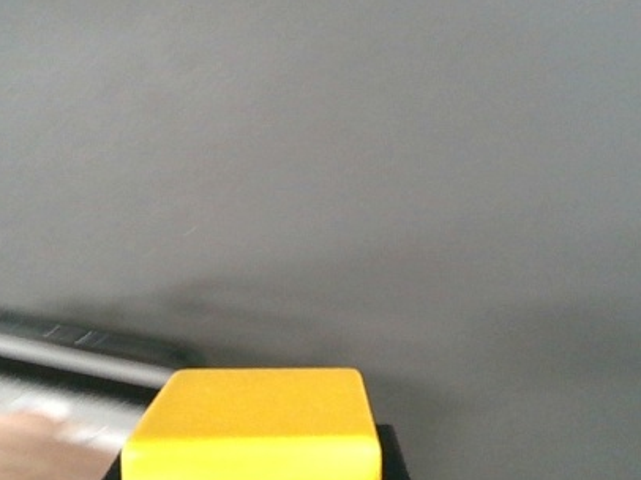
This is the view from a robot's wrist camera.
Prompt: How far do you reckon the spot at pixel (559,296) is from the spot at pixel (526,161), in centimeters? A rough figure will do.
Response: 10

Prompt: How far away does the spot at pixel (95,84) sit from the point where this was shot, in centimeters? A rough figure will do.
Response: 45

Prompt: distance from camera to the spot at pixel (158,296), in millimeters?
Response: 480

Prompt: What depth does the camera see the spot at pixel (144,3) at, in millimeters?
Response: 437

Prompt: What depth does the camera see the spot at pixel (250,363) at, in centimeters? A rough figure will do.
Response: 48

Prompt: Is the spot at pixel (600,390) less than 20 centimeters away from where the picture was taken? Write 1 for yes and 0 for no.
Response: 0

